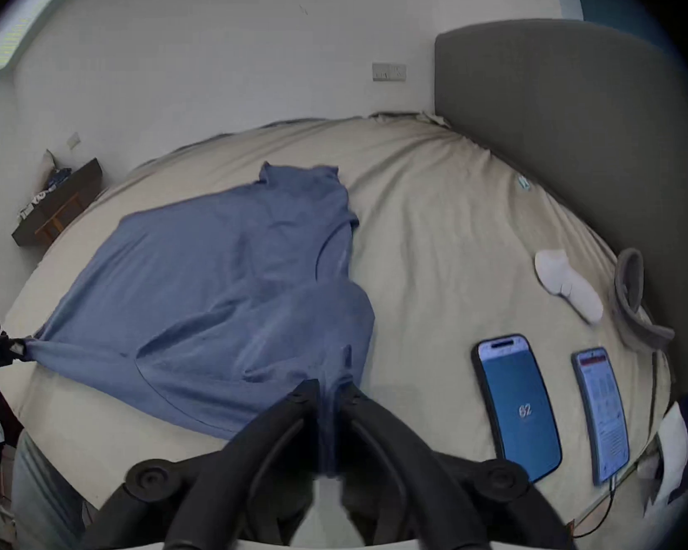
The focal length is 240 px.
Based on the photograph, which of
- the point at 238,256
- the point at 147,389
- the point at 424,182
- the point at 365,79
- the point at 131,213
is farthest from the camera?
the point at 365,79

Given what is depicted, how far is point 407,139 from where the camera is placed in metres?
0.706

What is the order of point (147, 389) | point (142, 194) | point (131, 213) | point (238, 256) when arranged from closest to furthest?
point (147, 389) < point (238, 256) < point (131, 213) < point (142, 194)

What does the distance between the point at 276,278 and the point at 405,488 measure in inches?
9.68

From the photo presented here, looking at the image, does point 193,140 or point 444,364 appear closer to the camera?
point 444,364

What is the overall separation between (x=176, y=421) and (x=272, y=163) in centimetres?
64.1

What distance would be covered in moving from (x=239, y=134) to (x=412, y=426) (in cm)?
135.4

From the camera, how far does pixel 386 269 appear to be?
0.956 ft

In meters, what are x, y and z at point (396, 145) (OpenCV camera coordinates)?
(0.165, -0.394, 0.649)

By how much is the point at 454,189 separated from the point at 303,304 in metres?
0.398

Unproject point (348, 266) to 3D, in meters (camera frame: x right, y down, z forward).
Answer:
(0.005, -0.010, 0.290)

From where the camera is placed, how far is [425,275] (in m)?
0.282

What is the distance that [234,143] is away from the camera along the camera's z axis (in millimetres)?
886

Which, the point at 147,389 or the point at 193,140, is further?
the point at 193,140

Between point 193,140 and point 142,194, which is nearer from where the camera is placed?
point 142,194

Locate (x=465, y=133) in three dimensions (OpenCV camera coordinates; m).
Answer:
(0.518, -0.594, 0.807)

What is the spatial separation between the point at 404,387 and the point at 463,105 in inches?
43.19

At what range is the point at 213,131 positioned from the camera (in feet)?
3.489

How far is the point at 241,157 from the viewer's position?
69.0cm

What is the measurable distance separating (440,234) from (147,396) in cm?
42.1

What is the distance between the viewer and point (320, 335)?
0.208m

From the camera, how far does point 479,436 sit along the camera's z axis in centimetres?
15.2

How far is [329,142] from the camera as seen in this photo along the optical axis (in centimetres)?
71.1
